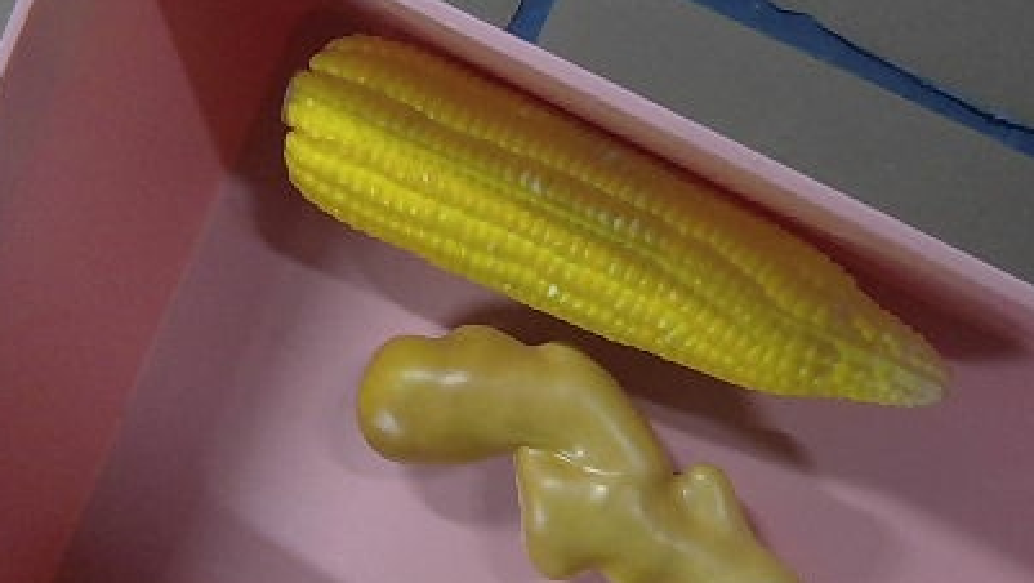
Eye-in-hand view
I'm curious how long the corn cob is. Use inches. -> That's around 7.3 inches.
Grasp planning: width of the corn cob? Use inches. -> It's about 1.8 inches across.
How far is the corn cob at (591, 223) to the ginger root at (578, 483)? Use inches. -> roughly 2.8 inches
